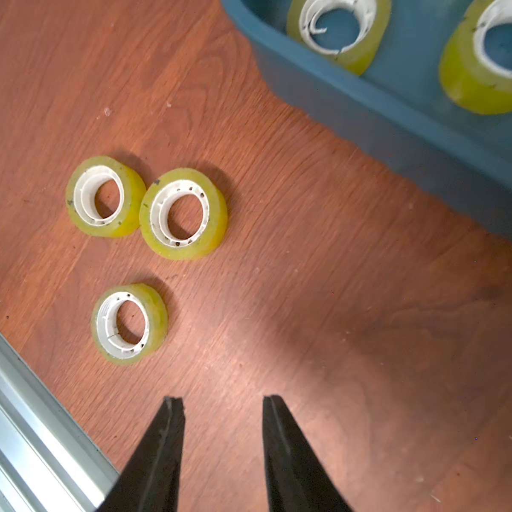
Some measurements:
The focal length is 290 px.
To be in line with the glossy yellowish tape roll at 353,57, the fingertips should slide 6.0 centimetres right.
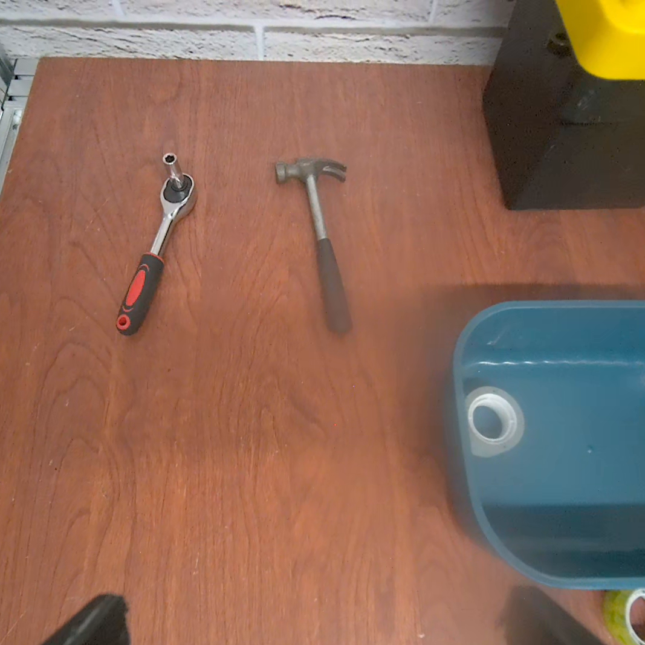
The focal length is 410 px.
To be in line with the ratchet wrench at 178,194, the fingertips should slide 12.8 centimetres left.
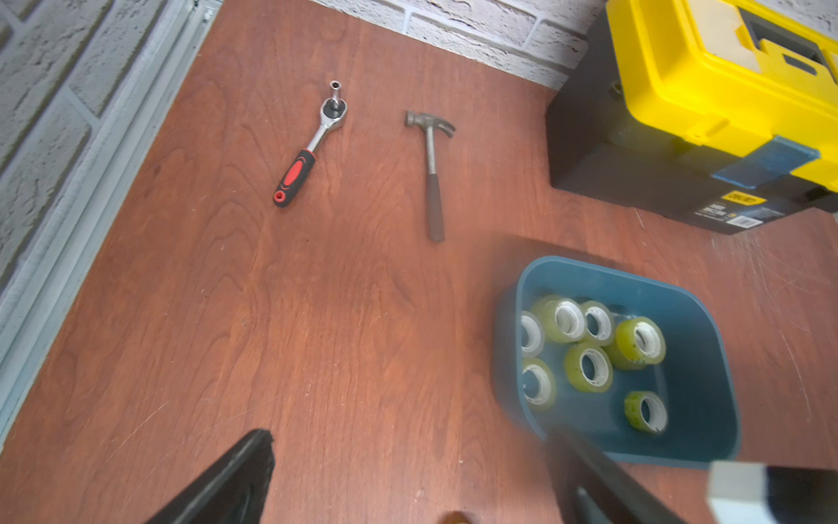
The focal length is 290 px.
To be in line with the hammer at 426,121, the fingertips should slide 1.7 centimetres right.
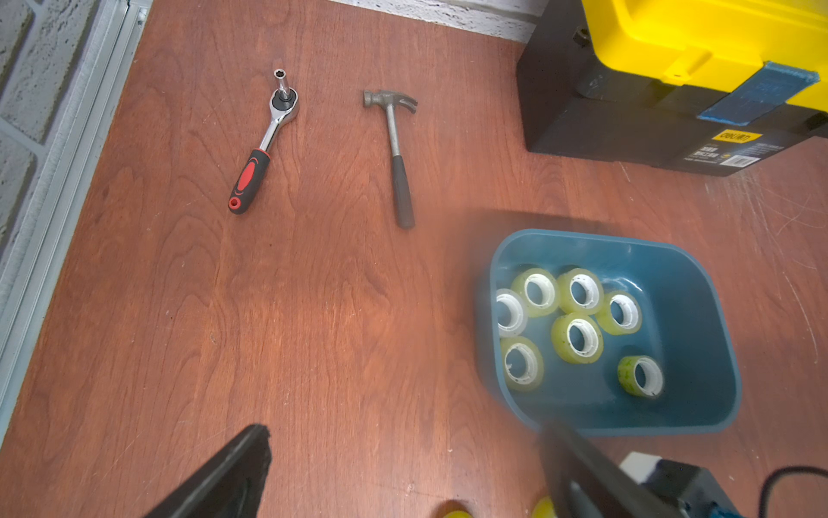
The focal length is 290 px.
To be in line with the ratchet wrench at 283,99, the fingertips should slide 14.1 centimetres left.
